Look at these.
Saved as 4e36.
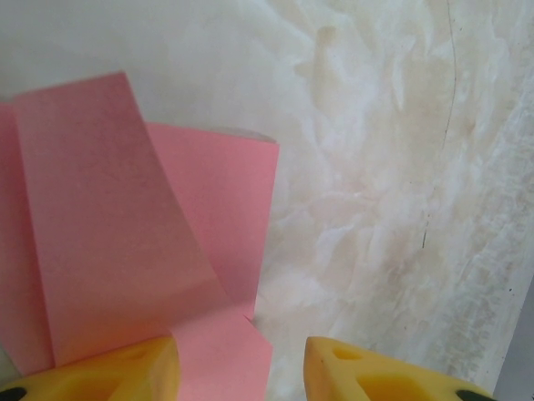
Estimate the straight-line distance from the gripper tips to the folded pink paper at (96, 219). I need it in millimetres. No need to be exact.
Approximately 50 millimetres.
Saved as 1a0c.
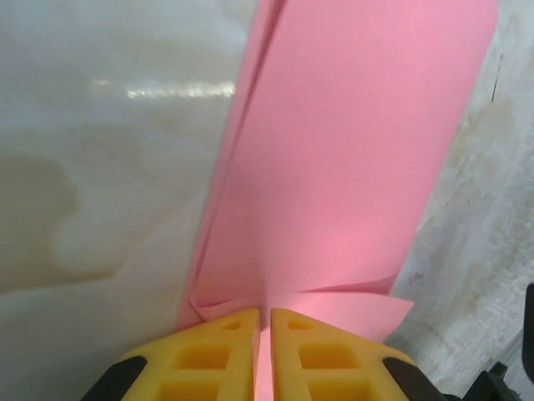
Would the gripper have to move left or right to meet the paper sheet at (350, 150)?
Right.
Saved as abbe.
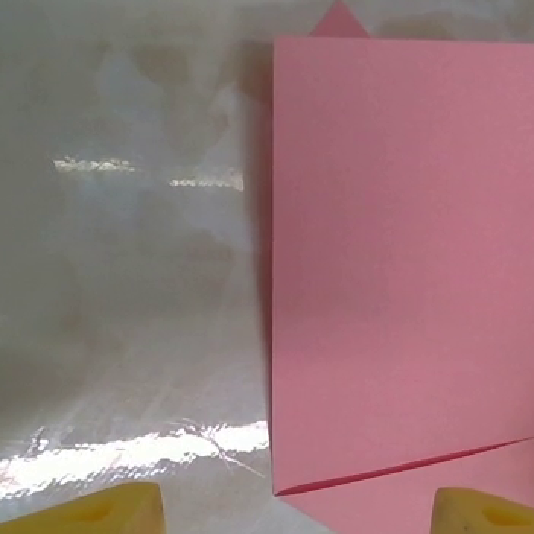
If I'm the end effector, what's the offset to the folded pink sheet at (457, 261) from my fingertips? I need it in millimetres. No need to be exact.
Move the gripper 35 millimetres right, 21 millimetres up and 54 millimetres forward.
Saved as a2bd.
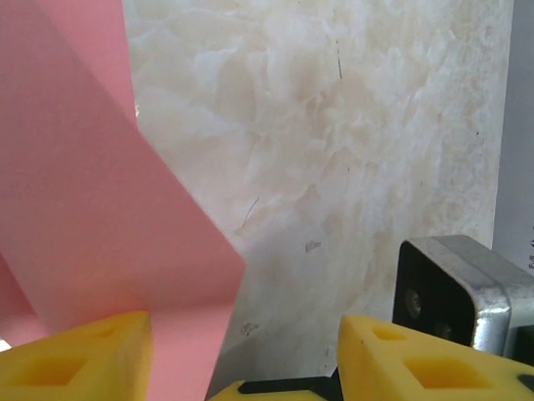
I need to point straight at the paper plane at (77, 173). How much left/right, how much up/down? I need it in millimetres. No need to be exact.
It needs 36 millimetres left and 37 millimetres up.
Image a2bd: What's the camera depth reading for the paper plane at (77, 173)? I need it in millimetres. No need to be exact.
Depth: 86 millimetres.
